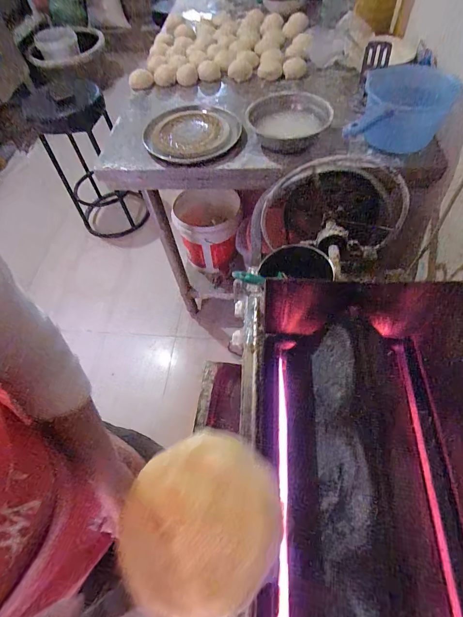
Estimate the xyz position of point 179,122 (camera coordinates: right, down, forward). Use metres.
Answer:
(-0.129, -0.462, 0.795)

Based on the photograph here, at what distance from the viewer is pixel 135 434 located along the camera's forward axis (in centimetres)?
91.9

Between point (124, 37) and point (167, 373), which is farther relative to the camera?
point (124, 37)

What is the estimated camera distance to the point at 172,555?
265 mm

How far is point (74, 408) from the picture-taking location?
43.7cm

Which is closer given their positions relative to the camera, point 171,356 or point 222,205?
point 222,205

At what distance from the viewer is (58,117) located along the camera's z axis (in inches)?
49.99

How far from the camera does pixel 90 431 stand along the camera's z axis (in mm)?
450

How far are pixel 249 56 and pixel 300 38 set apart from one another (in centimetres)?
15.2

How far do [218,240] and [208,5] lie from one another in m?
0.83

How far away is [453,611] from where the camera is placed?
40.7 cm

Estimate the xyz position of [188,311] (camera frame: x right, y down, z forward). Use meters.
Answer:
(-0.192, 0.014, 1.433)

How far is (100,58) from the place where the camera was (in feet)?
6.96

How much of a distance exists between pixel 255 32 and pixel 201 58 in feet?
0.71

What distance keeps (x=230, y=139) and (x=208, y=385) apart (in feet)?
1.86

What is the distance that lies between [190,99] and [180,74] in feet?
0.27

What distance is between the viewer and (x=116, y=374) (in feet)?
4.37

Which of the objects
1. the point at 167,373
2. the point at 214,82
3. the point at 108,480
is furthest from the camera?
the point at 167,373

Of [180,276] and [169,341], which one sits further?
[169,341]

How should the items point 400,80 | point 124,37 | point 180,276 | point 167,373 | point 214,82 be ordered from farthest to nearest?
1. point 124,37
2. point 167,373
3. point 180,276
4. point 214,82
5. point 400,80

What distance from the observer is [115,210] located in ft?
5.28

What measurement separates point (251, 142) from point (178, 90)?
1.084 feet

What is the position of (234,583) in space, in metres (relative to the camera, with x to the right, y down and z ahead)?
(0.002, 0.218, 0.253)
